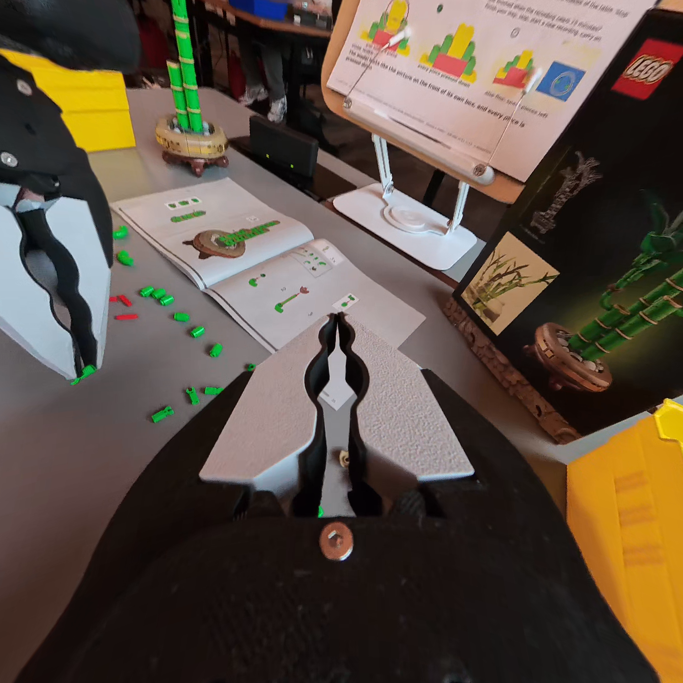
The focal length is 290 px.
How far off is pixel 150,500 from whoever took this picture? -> about 60 millimeters
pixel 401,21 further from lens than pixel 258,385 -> yes
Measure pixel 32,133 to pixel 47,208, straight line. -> about 37 millimeters
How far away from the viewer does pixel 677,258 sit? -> about 186 millimeters
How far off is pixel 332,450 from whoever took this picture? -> about 233 millimeters
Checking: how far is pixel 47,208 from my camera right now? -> about 156 millimeters
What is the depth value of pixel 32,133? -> about 149 millimeters
